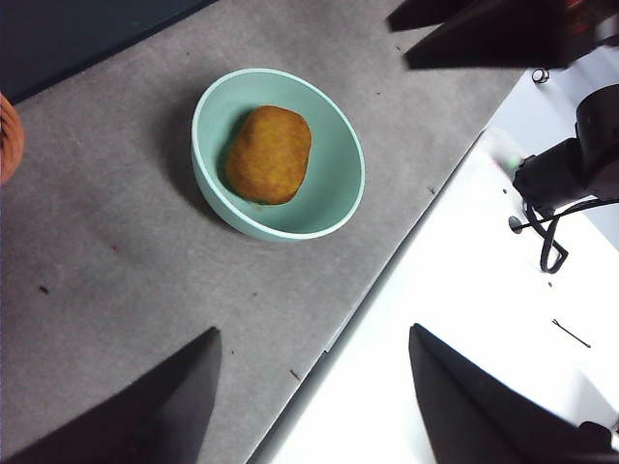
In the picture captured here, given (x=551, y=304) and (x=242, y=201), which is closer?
(x=242, y=201)

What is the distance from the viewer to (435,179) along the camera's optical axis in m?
0.423

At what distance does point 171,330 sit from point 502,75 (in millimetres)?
484

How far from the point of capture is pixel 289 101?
12.60 inches

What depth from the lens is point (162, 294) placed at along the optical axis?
271 millimetres

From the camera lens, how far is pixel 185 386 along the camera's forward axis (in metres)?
0.094

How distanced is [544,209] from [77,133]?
0.423 m

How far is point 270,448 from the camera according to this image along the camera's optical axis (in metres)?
0.273

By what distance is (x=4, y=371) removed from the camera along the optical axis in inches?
8.77

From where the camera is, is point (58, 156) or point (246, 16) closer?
point (58, 156)

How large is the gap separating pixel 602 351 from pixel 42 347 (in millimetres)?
501

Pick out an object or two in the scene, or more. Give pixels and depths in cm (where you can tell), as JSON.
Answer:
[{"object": "white floor", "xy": [464, 320], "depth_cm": 38.2}, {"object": "black stand", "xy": [561, 174], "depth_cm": 41.6}, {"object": "loose cable", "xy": [550, 237]}]

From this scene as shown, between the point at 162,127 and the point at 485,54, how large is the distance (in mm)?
212

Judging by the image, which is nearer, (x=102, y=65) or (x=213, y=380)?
(x=213, y=380)

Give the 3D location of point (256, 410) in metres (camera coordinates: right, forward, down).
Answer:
(-0.038, 0.276, 0.112)

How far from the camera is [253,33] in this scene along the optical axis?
0.373 m

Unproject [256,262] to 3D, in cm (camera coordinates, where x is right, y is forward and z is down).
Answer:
(-4.2, 30.9, 2.1)

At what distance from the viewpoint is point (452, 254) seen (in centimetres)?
39.9
